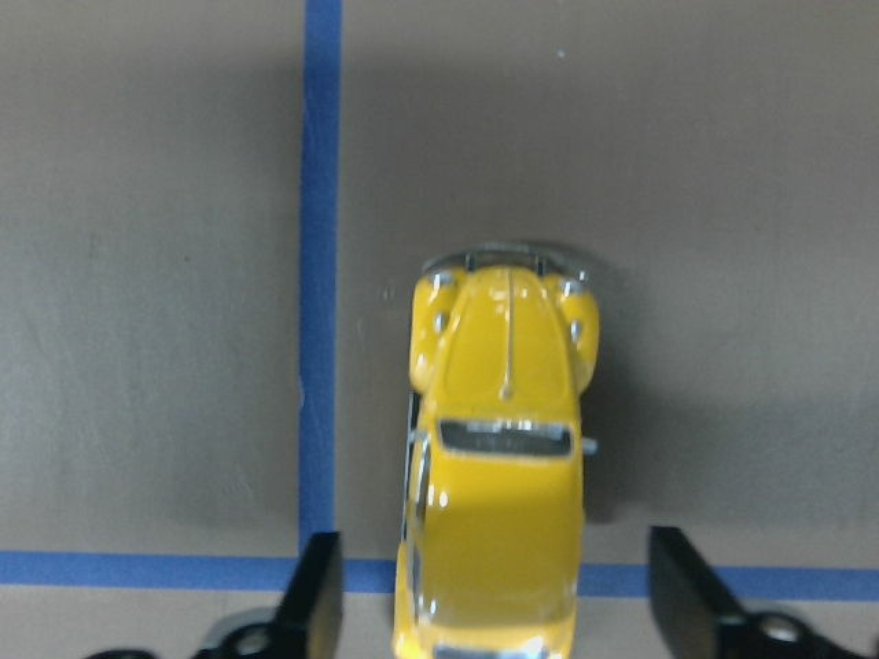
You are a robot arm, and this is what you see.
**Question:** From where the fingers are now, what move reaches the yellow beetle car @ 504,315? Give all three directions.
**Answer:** right: 2 millimeters, up: 62 millimeters and back: 4 millimeters

